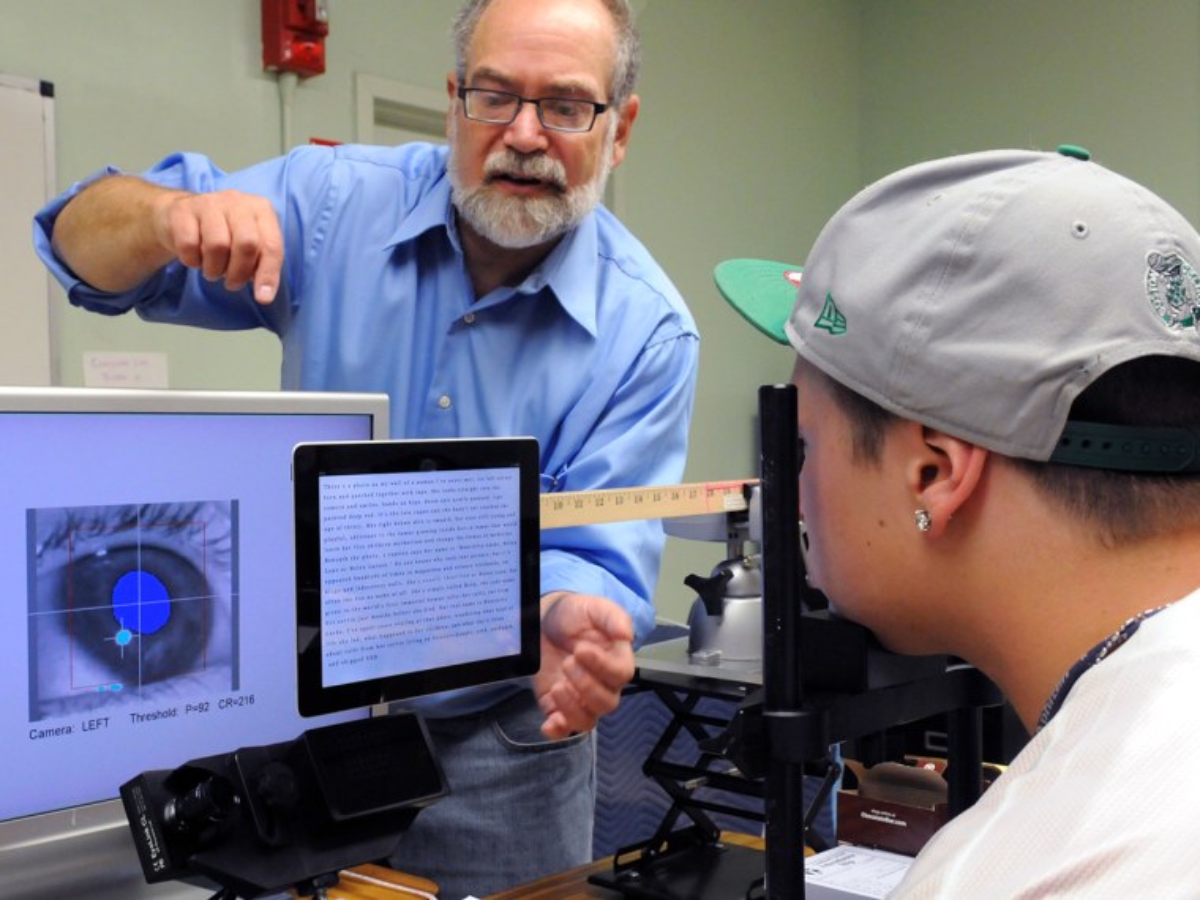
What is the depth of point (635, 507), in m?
1.251
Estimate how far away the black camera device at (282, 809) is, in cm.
92.8
